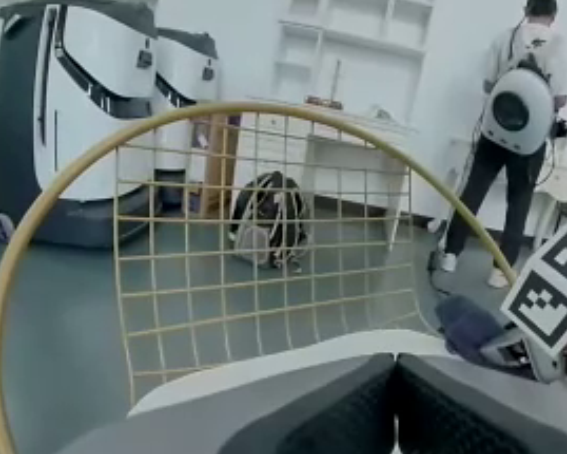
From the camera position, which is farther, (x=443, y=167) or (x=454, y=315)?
(x=443, y=167)

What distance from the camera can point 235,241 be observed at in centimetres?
151.0

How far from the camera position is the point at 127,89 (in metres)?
1.35

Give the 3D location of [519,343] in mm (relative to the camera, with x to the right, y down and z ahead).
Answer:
(222, 123, 249)

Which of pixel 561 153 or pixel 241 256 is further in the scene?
pixel 561 153

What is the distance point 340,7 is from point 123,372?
2251 mm

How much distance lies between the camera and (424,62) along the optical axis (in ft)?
6.00

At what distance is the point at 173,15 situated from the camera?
2.21m

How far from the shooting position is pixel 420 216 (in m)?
2.28

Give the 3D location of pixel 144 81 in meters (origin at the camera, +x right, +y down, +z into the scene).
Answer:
(-0.693, -0.664, 1.474)

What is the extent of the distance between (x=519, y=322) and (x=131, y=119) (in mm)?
1590

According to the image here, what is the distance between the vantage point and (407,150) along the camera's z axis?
163.4 cm

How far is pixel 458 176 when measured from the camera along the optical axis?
6.454 feet

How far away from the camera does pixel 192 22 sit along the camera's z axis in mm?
2169

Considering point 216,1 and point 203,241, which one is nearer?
point 203,241

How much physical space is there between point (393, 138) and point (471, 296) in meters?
0.96

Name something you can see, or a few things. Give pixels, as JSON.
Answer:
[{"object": "seat", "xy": [283, 360]}]

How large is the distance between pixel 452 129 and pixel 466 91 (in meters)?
0.30
